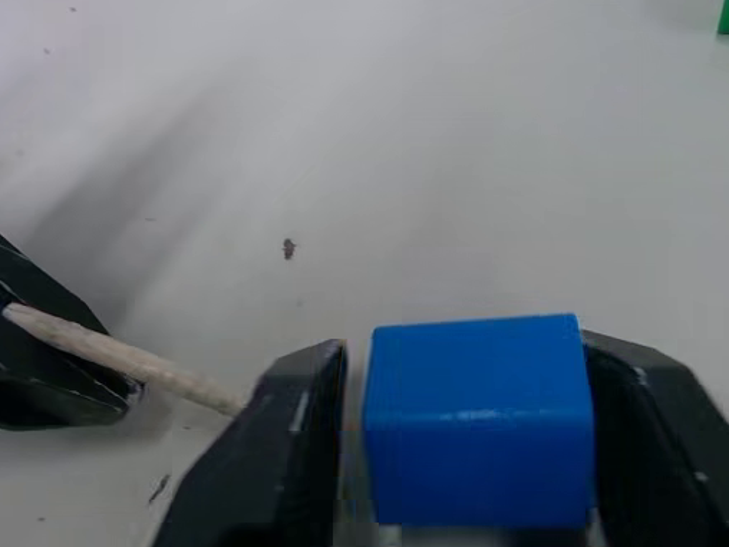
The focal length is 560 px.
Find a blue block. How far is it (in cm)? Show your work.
Position in the image: (478, 417)
Opposite edges: (363, 422), (593, 422)
Size in pixels = 593 - 363 = 230 px
True size ≈ 3.1 cm
Distance = focal length × true size / size in pixels = 560 × 3.1 / 230 = 7.5 cm
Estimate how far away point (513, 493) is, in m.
0.079
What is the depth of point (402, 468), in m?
0.080
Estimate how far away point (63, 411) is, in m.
0.095
